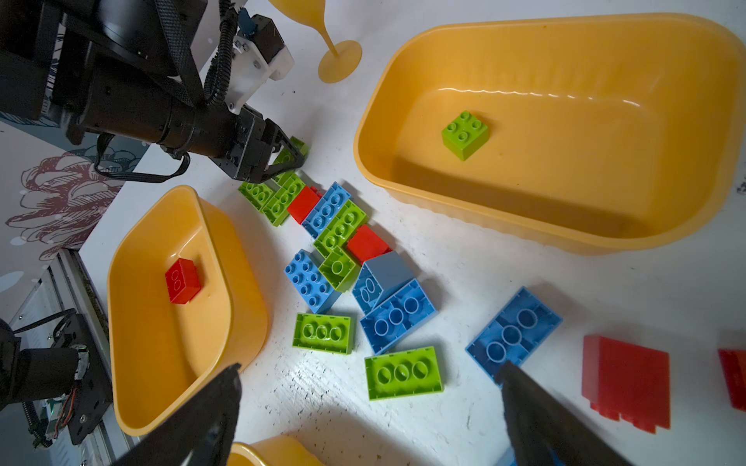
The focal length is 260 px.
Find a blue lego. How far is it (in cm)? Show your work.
Location: (527, 321)
Edges: (482, 368), (543, 303)
Apparent size = √((543 − 482)² + (368 − 303)²) = 89 px
Actual size ≈ 6.3 cm
Distance = focal length × actual size / apparent size = 260 × 6.3 / 89 = 18.4 cm
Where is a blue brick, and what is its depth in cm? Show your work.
Location: (392, 321)
Edges: (368, 339), (425, 294)
Apparent size = √((425 − 368)² + (339 − 294)²) = 73 px
Actual size ≈ 6.3 cm
Distance = focal length × actual size / apparent size = 260 × 6.3 / 73 = 22.4 cm
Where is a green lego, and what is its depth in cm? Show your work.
Location: (402, 374)
Edges: (367, 377), (438, 369)
Apparent size = √((438 − 367)² + (377 − 369)²) = 71 px
Actual size ≈ 6.3 cm
Distance = focal length × actual size / apparent size = 260 × 6.3 / 71 = 23.1 cm
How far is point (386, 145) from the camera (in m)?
0.29
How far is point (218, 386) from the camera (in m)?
0.08
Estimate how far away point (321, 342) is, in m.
0.26
